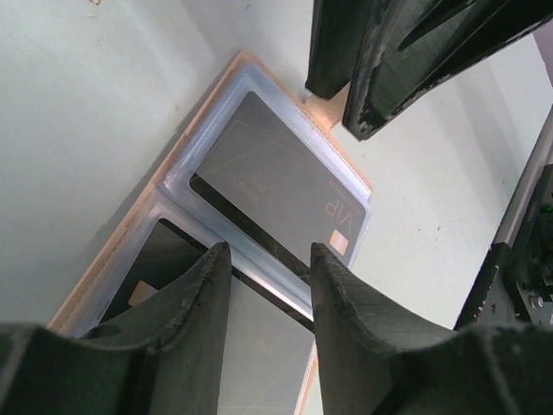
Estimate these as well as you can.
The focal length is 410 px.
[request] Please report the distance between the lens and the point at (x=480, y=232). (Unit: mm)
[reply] I'd estimate 316 mm.
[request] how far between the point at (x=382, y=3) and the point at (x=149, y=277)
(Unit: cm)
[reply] ~11.2 cm
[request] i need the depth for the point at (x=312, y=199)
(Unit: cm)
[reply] I'd say 18.8 cm.
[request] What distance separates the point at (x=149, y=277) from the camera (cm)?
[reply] 13.5 cm.
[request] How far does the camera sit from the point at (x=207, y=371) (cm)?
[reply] Roughly 9.3 cm from the viewpoint.
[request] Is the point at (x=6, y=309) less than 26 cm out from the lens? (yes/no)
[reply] yes
